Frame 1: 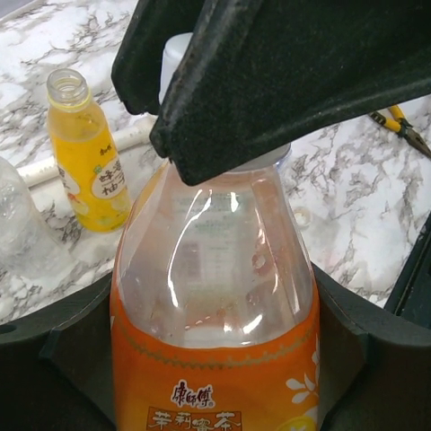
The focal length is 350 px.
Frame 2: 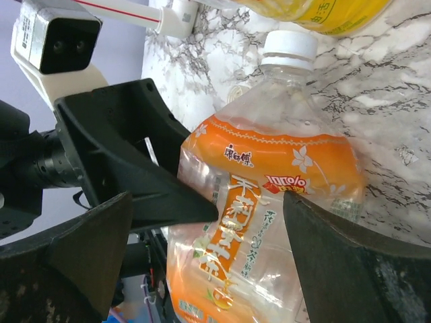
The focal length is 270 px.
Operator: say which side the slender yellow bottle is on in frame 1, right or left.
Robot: Left
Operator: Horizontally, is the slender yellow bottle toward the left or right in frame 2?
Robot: Right
